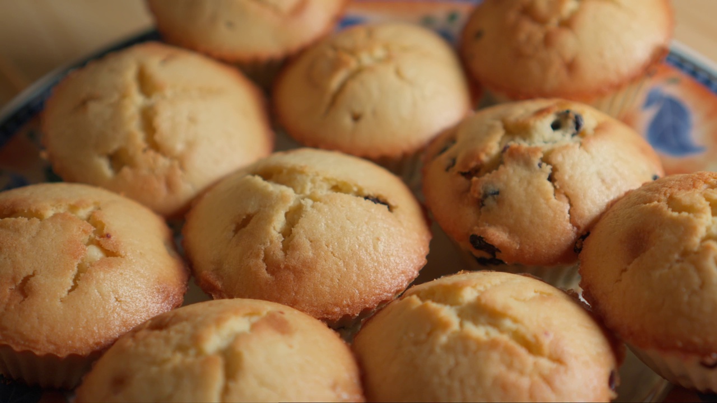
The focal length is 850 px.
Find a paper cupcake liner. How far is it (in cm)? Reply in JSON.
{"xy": [601, 103], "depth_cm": 29.0}
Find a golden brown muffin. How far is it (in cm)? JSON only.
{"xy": [307, 234], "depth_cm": 23.0}
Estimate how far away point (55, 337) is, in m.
0.214
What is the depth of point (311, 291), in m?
0.226
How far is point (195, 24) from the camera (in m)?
0.304
